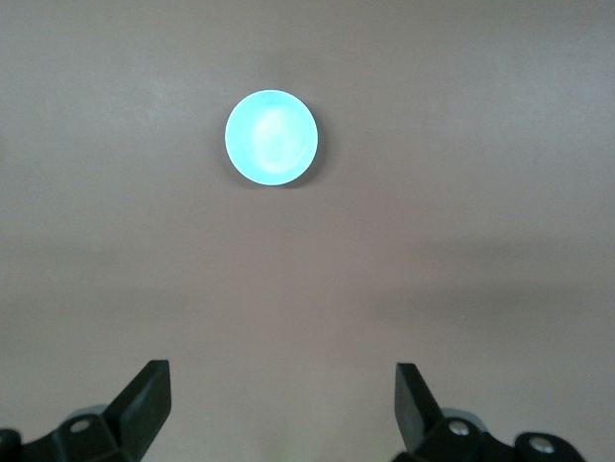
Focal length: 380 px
Checking: how far is the point at <118, 69> from my camera right now? (in mm)
Answer: 525 mm
Checking: how far is the blue bowl at <273, 137> from my camera right now? (in mm)
Answer: 528 mm
Checking: how far is the point at <152, 276> from my camera right now? (in mm)
Answer: 584 mm
Checking: how far is the point at <341, 192> from my camera right now? (in mm)
Answer: 546 mm
Checking: how far is the point at <60, 290> from my camera right now? (in mm)
Answer: 596 mm
